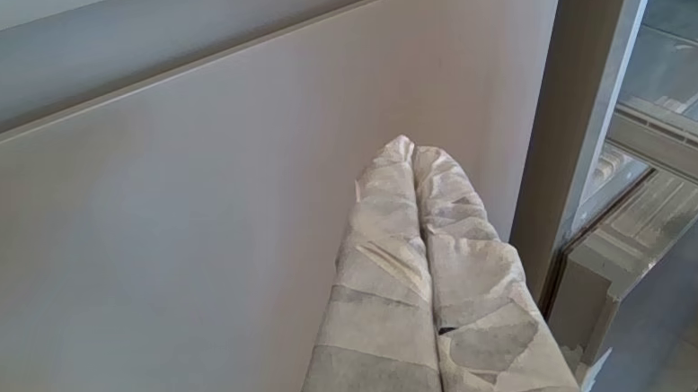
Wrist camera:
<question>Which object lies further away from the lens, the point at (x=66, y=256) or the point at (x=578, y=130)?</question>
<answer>the point at (x=578, y=130)</answer>
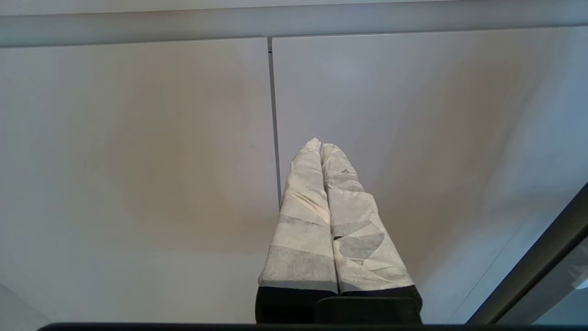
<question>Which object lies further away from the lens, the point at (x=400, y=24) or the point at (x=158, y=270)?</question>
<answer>the point at (x=158, y=270)</answer>
